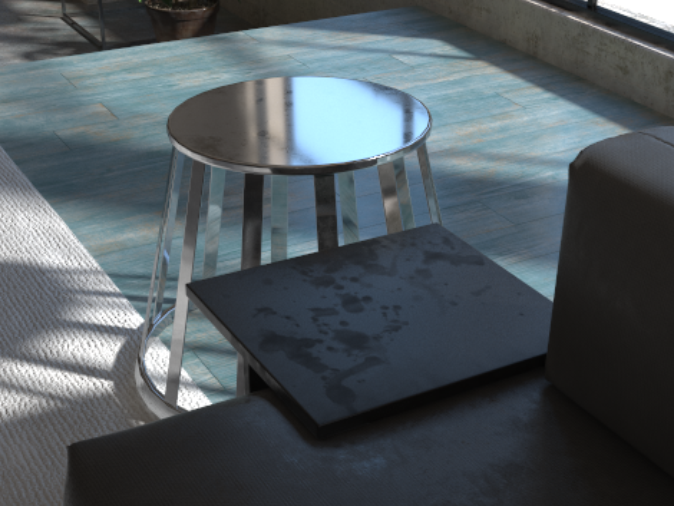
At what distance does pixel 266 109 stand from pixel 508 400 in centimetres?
84

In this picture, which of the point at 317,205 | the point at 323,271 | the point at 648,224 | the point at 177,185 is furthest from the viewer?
the point at 177,185

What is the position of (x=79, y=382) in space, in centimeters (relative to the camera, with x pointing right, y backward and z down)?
(-46, -233, 23)

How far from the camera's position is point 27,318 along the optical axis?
253 centimetres

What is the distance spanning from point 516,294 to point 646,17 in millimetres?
2121

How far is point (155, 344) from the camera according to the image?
244 centimetres

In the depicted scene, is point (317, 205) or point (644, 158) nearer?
point (644, 158)

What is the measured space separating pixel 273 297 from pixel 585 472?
0.54 metres

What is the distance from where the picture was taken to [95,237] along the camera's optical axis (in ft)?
9.45

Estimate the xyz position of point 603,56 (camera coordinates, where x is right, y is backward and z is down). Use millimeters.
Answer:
(797, -3750, -589)

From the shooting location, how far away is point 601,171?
1439mm

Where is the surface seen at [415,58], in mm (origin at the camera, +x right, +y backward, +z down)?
(251, -4057, -627)

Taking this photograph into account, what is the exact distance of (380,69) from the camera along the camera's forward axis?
3.95 metres

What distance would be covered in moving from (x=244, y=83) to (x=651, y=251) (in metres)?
1.15

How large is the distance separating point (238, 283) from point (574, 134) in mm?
1829

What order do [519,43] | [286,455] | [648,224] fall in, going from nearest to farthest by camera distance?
[648,224], [286,455], [519,43]

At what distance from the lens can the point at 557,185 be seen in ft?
10.2

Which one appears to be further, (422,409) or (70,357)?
(70,357)

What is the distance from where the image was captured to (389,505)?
53.5 inches

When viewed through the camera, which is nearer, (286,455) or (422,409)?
(286,455)

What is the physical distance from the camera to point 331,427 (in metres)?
1.50

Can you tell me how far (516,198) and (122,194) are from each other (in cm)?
95

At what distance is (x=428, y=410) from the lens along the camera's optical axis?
155cm
